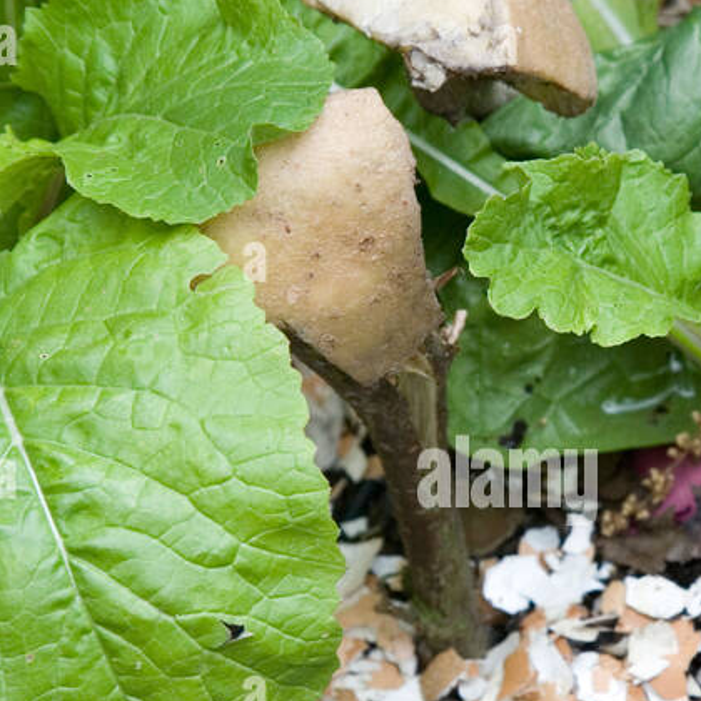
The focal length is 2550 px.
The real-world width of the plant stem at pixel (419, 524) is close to 1.2 cm.
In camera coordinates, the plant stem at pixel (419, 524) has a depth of 39.9 cm.
